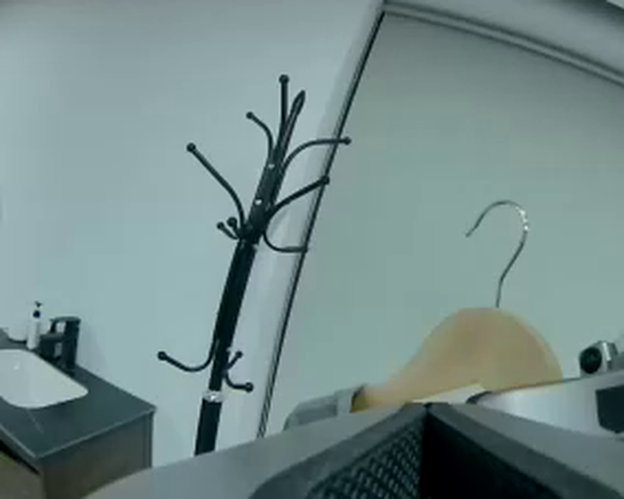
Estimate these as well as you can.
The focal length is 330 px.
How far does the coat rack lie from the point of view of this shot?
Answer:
79.9 cm.
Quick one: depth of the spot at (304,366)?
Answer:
119.5 cm.
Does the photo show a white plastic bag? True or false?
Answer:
False.
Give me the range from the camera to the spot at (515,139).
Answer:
110.7 cm.
